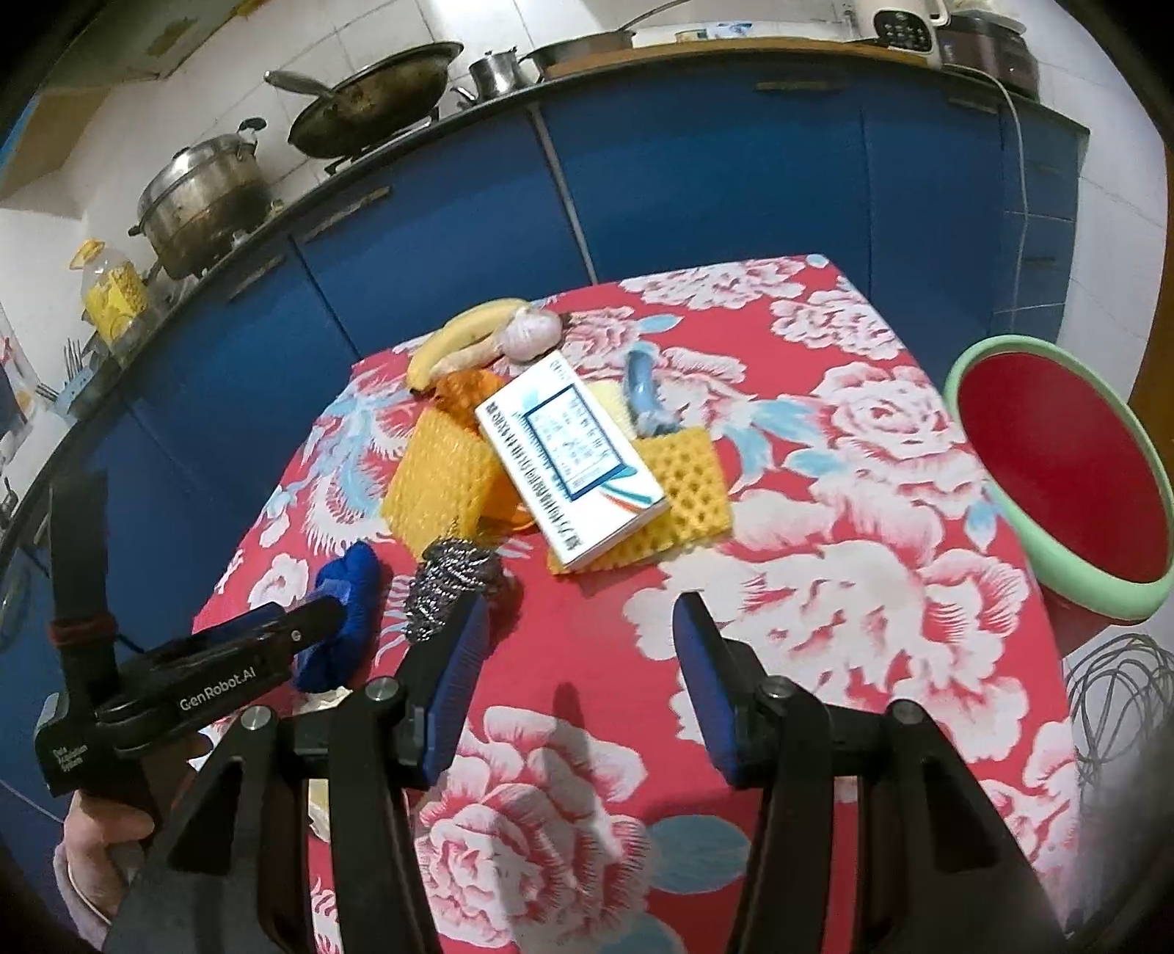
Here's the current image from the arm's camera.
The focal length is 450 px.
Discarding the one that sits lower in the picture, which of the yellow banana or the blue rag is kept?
The yellow banana.

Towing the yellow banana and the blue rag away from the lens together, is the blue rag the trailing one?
Yes.

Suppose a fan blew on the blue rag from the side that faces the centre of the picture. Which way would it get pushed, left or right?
Left.

